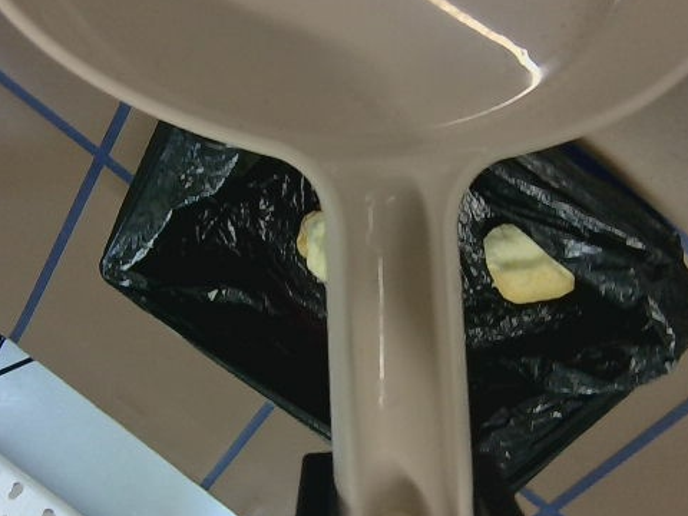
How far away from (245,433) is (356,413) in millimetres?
490

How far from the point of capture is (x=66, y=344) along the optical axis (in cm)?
62.8

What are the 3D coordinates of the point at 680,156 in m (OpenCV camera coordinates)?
(0.211, -0.064, 0.417)

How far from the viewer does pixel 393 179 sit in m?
0.149

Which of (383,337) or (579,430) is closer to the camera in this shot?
(383,337)

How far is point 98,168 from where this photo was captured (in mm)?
550

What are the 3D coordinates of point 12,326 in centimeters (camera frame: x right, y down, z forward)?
(-31.9, 6.5, 63.9)

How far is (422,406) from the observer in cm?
13.8

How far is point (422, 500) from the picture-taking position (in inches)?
5.22

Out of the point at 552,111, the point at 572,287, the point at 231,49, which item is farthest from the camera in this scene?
the point at 572,287

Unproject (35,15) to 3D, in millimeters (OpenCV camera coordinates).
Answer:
(-75, -59, 162)

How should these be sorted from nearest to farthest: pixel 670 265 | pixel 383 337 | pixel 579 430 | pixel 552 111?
1. pixel 383 337
2. pixel 552 111
3. pixel 670 265
4. pixel 579 430

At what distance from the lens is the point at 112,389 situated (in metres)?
0.631

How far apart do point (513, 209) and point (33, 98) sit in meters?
0.399

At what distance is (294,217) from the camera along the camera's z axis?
0.448m

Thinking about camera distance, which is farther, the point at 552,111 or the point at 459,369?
the point at 552,111

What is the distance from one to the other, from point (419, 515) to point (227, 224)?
0.339m

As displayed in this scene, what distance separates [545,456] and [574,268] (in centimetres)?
14.8

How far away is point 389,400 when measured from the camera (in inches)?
5.43

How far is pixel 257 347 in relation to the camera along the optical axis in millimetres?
484

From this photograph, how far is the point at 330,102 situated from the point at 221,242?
25.8 centimetres

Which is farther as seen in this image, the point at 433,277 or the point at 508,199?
the point at 508,199

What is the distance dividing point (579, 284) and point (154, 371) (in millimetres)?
388
